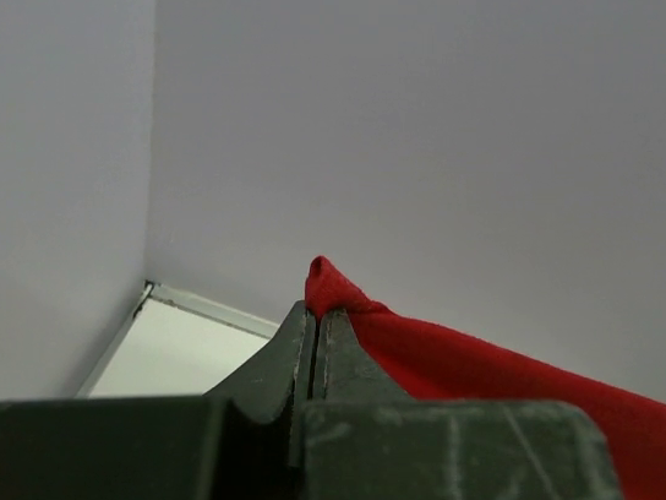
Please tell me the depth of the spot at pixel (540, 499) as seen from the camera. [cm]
2.9 cm
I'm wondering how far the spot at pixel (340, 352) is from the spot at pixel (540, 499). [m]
0.071 m
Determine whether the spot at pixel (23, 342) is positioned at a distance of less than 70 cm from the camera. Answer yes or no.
yes
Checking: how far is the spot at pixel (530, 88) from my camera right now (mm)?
499 mm
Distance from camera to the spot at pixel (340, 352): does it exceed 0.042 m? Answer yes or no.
yes
